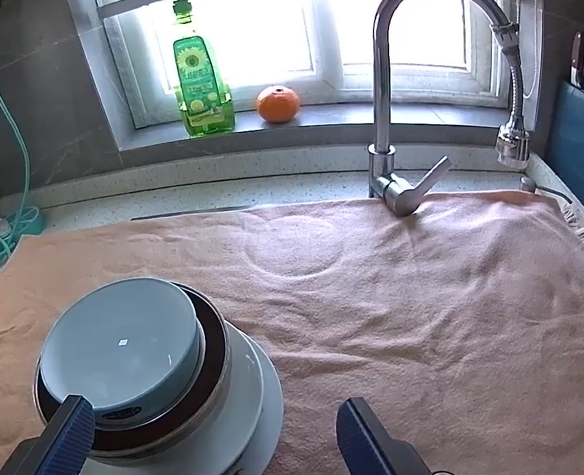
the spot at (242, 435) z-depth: 9.1in.
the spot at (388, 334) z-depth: 14.2in.
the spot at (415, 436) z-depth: 10.8in.
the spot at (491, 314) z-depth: 14.4in.
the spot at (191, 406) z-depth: 7.9in.
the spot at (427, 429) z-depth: 11.0in.
